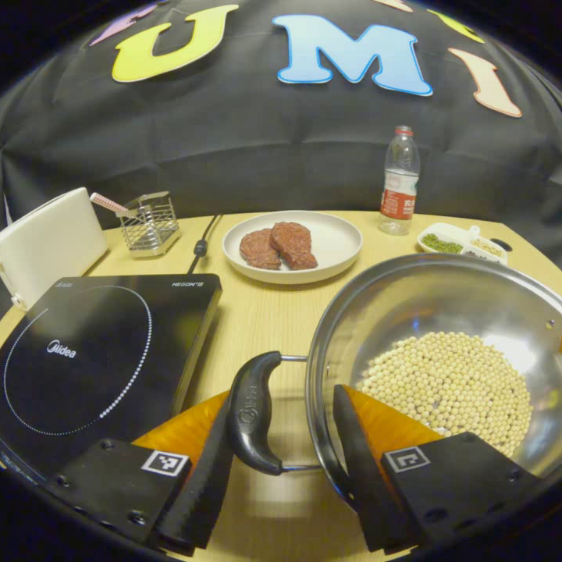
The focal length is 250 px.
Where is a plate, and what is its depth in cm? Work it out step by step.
Pixel: (335, 235)
Edge pixels: (222, 247), (361, 247)
Span in pixels = 361 - 222 = 139 px
Actual span: about 21.2 cm
Depth = focal length * actual span / span in pixels = 250 * 21.2 / 139 = 38.1 cm
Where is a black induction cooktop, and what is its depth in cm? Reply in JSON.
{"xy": [89, 375], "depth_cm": 14.6}
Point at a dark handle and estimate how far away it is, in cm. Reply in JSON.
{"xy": [248, 416], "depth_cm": 10.5}
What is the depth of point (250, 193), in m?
0.52
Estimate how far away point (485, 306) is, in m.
0.20
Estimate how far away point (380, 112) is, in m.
0.35
